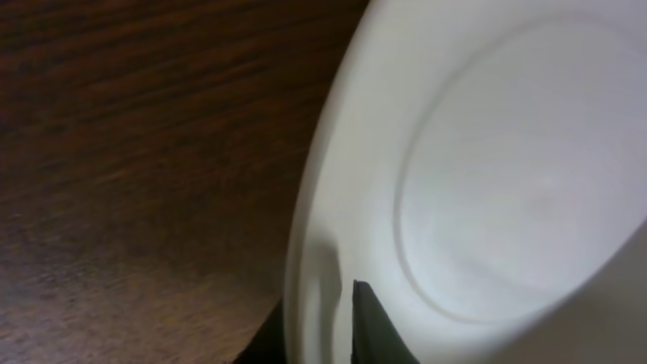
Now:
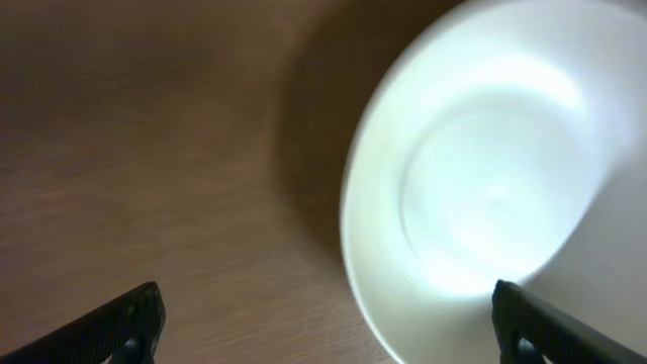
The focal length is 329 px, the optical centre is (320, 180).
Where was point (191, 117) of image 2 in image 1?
out of view
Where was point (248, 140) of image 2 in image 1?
out of view
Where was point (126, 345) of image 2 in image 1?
on the gripper
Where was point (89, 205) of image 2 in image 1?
out of view
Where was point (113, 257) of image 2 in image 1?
out of view
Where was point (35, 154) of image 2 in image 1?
out of view
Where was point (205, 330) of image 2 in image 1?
out of view
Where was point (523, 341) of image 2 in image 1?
on the gripper
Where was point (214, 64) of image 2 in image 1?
out of view
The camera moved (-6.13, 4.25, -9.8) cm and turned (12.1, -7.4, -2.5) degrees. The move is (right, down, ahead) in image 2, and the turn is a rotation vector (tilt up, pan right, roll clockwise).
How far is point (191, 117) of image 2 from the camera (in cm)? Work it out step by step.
In image 1: out of view, so can't triangulate
Depth by eye: about 17.8 cm
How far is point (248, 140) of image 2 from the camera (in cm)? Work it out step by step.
In image 1: out of view, so can't triangulate
Depth by eye: about 18.2 cm
